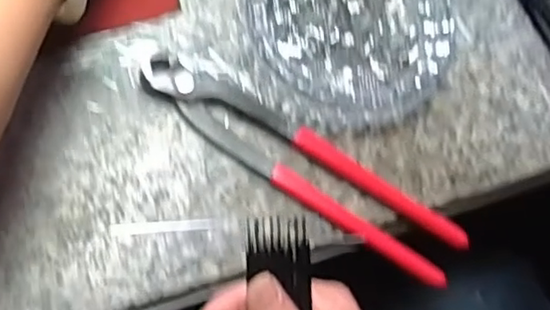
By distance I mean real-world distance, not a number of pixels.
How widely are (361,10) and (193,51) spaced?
10.7 cm

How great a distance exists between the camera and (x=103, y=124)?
0.346m

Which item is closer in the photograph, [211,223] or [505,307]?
[211,223]

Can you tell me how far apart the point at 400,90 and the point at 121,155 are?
0.169 meters

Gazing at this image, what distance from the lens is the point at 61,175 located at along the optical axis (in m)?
0.333

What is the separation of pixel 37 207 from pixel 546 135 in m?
0.300

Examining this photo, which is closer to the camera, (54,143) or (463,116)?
(54,143)

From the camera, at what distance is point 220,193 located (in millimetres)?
351

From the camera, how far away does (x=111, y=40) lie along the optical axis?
1.181ft

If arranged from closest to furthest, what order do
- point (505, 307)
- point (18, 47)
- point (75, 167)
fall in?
point (18, 47) < point (75, 167) < point (505, 307)

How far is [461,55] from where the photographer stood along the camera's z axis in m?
0.406

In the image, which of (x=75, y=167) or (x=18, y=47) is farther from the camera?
(x=75, y=167)

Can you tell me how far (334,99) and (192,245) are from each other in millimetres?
117

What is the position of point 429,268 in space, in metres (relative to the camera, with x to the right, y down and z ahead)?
(0.080, 0.059, 0.354)

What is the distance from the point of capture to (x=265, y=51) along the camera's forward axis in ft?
1.225

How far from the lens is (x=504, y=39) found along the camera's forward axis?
417mm

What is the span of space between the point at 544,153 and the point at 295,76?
0.507ft

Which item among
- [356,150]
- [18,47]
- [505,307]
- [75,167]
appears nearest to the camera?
[18,47]

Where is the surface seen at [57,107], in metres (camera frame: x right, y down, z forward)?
(-0.125, -0.027, 0.342)

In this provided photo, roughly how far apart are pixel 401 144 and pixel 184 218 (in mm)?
135

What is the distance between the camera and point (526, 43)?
41.9 centimetres

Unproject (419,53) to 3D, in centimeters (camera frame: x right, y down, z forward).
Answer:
(8.4, -6.1, 38.6)

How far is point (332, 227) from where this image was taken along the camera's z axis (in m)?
0.358
